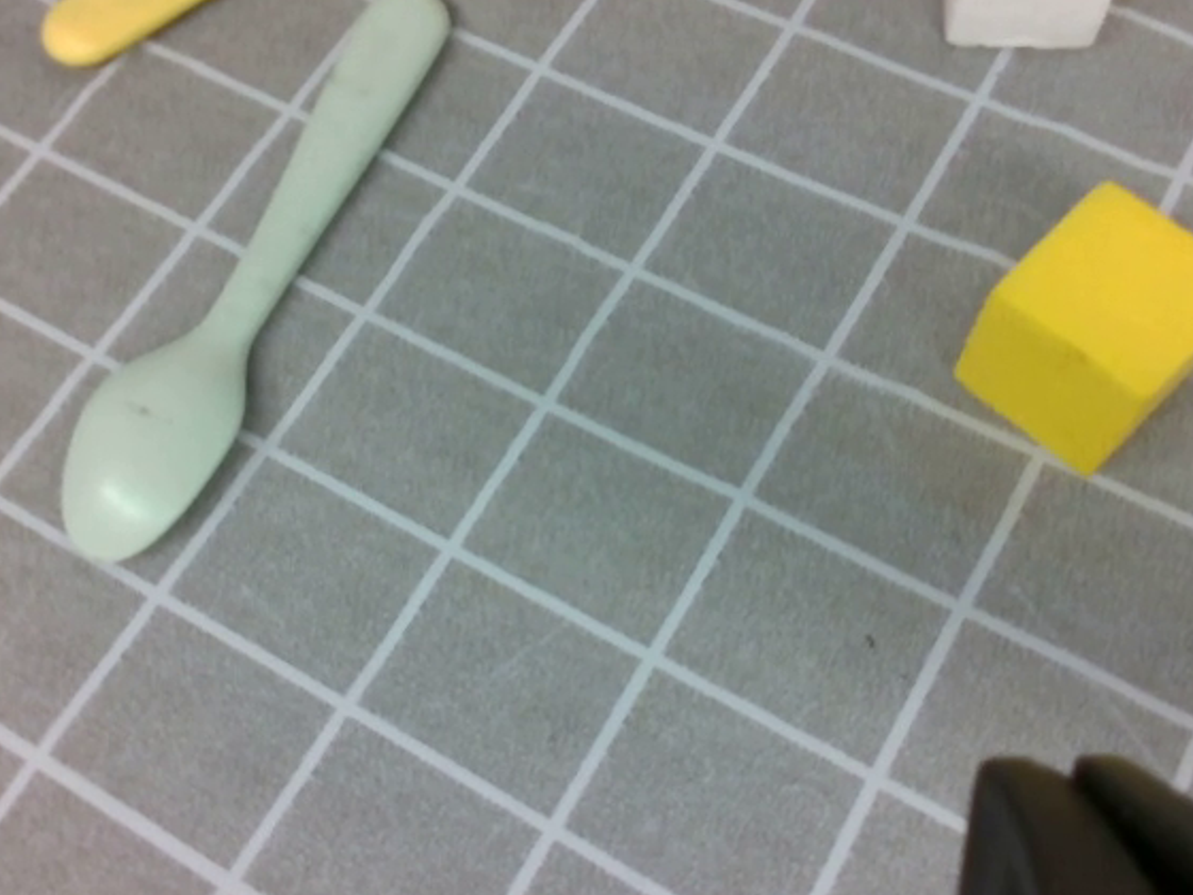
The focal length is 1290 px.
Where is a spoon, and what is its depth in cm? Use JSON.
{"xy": [233, 310], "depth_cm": 29.2}
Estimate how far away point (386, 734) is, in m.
0.258
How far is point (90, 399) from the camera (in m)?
0.280
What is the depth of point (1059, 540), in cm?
26.4
